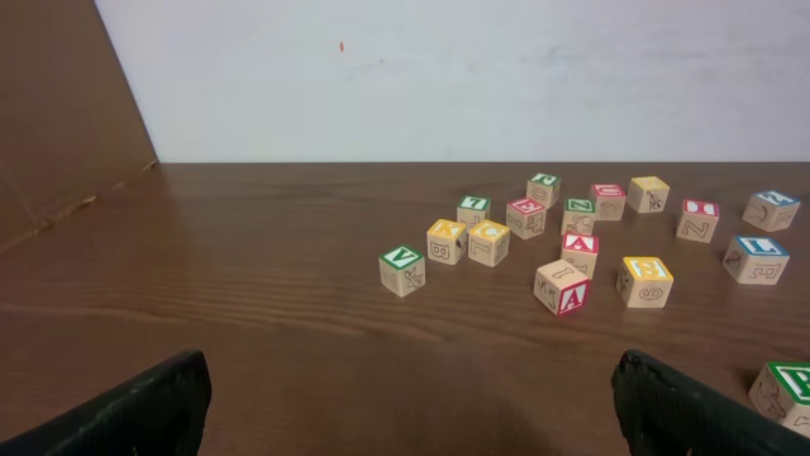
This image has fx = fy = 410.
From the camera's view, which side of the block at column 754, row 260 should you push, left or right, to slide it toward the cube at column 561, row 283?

right

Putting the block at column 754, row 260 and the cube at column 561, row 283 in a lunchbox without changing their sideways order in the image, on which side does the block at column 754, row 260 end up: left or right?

right

